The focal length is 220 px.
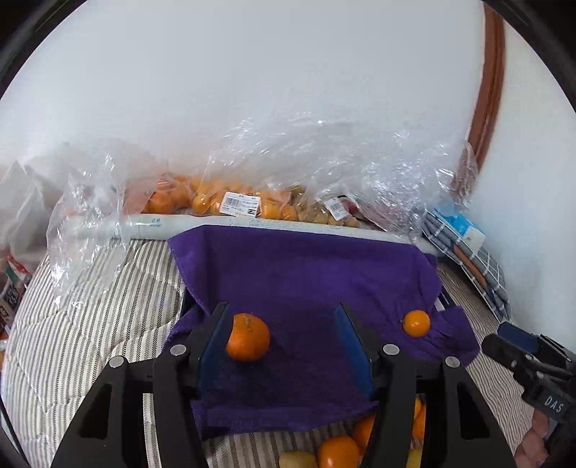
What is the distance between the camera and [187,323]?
0.151 meters

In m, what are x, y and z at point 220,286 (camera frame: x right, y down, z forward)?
(-0.069, 0.039, 0.228)

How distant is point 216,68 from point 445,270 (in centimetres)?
56.5

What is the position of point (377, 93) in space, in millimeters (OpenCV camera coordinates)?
(184, -308, 331)

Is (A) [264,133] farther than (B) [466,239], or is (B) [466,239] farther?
(B) [466,239]

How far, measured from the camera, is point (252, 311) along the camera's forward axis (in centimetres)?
21.5

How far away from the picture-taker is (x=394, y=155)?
32.5 centimetres

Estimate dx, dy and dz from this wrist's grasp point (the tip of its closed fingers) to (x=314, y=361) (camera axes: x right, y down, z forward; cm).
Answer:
(2.7, 6.8, 5.3)

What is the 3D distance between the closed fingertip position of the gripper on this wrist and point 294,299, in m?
0.108

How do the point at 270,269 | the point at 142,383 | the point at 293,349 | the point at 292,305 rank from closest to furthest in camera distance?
the point at 142,383 → the point at 293,349 → the point at 292,305 → the point at 270,269

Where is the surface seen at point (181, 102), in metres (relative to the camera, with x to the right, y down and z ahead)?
(-0.174, -0.249, 0.283)

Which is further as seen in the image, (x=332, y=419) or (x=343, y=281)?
(x=343, y=281)

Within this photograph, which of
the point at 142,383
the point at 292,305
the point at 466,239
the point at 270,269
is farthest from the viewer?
the point at 466,239

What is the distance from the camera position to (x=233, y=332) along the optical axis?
162mm

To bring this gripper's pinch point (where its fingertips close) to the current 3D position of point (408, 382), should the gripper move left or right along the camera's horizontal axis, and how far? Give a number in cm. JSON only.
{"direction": "right", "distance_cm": 4.1}

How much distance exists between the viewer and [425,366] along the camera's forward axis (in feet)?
0.215

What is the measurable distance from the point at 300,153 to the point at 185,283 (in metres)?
0.284

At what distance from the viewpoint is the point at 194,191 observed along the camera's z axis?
1.076 ft

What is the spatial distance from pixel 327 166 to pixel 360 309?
0.244 metres

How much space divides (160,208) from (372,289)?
0.312m

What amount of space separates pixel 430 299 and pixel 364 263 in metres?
0.112

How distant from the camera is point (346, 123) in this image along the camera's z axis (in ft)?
1.146

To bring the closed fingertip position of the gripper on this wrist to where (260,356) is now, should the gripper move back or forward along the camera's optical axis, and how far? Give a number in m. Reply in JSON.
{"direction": "forward", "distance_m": 0.035}

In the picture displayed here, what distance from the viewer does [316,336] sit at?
0.675 feet

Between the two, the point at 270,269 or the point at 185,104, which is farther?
the point at 185,104

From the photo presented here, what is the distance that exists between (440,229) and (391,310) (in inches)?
8.89

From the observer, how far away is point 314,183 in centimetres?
36.1
